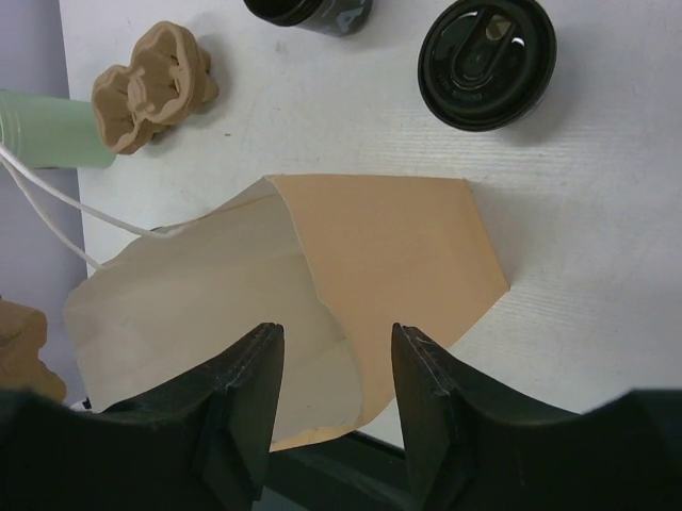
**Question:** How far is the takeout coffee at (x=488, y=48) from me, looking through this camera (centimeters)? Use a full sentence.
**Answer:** The depth of the takeout coffee at (x=488, y=48) is 26.5 cm.

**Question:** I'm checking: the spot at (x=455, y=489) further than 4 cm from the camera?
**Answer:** yes

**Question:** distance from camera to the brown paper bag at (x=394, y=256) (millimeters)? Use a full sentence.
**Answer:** The estimated depth of the brown paper bag at (x=394, y=256) from the camera is 216 mm.

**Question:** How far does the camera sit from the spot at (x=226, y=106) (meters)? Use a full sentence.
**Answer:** The spot at (x=226, y=106) sits 0.533 m from the camera.

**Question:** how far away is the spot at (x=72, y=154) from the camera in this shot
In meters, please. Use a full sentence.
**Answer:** The distance from the camera to the spot at (x=72, y=154) is 0.633 m.

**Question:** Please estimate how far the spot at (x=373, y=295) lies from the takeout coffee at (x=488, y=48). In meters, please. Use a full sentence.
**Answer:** The actual distance between the spot at (x=373, y=295) and the takeout coffee at (x=488, y=48) is close to 0.186 m.

